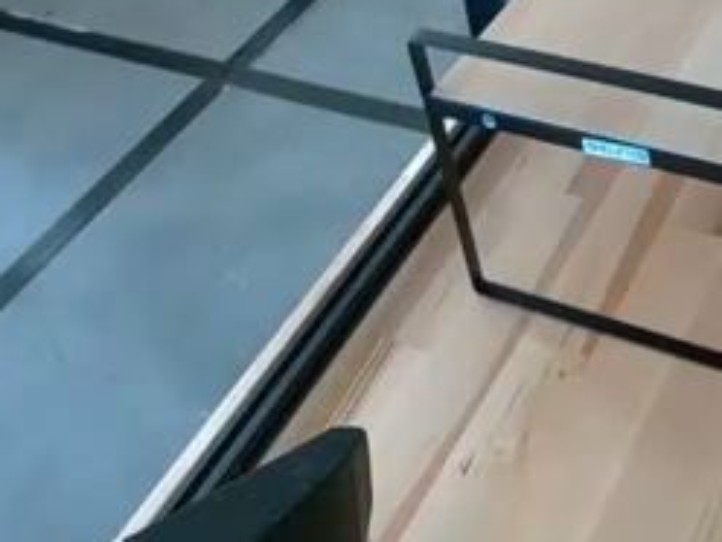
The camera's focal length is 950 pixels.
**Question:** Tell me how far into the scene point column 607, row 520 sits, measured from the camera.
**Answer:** Somewhere near 44.5 centimeters.

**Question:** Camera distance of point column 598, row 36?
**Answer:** Roughly 46.3 centimeters from the viewpoint.

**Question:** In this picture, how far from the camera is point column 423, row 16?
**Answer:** Maybe 239.4 centimeters.

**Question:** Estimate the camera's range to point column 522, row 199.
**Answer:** Somewhere near 61.0 centimeters.

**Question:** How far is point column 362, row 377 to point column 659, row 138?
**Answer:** About 22.7 centimeters, straight-line.

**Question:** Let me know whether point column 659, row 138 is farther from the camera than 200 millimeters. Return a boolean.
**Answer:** true

